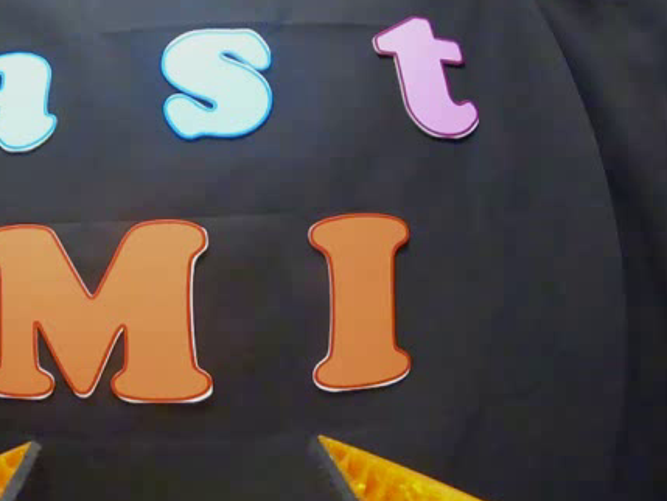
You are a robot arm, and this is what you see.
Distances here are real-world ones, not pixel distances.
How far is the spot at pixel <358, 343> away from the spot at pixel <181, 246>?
My estimate is 318 millimetres.
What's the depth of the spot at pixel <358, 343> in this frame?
773 millimetres, roughly.
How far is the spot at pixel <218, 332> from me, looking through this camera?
729 millimetres, roughly.
